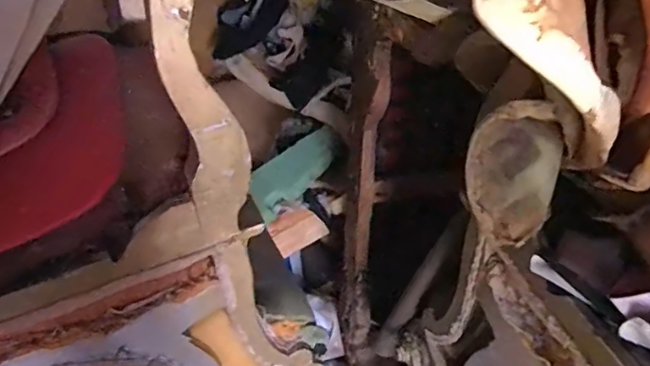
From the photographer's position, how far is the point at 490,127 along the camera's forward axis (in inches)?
19.81

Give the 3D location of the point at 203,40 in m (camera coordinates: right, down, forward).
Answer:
(-0.380, -0.446, 1.624)

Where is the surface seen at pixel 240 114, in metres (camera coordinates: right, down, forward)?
(-0.269, -0.218, 1.664)

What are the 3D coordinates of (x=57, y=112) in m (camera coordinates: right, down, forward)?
(-0.315, -0.083, 0.604)

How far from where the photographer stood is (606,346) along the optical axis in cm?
51.9

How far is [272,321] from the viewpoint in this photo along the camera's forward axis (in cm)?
84.3

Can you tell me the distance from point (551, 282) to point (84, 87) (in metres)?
0.58

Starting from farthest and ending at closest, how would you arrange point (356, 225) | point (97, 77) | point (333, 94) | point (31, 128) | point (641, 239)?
point (333, 94), point (356, 225), point (97, 77), point (31, 128), point (641, 239)

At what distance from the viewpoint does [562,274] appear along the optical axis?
560 millimetres

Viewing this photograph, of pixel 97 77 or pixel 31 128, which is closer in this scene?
pixel 31 128

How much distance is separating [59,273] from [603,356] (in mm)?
556

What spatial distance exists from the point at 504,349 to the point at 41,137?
61.6 cm

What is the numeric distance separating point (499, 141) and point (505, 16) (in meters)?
0.22

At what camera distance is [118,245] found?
0.59m

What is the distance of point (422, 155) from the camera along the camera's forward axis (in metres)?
1.12

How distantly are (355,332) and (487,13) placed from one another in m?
1.16

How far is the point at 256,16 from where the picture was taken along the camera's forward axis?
1.64m

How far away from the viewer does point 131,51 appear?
696 millimetres

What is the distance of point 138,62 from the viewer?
2.253ft

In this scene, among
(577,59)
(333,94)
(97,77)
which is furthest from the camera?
(333,94)

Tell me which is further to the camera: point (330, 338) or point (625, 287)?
point (330, 338)

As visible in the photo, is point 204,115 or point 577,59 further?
point 204,115

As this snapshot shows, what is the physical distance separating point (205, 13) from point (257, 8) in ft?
0.54
